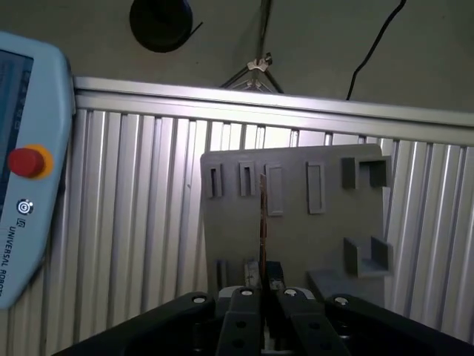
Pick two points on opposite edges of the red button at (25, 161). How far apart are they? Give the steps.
Actual size ≈ 2.8 cm
Edge pixels: (25, 148), (25, 176)
Size in the image = 176 − 148 = 28 px
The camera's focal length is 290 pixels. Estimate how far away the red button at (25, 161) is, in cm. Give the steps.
Distance = focal length × actual size ÷ size in the image = 290 × 2.8 ÷ 28 = 29.0 cm
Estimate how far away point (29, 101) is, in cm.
30.1
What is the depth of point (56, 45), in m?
1.130
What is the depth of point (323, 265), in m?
0.338
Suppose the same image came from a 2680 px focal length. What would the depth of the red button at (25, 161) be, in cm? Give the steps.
Distance = focal length × actual size ÷ size in the image = 2680 × 2.8 ÷ 28 = 268.0 cm
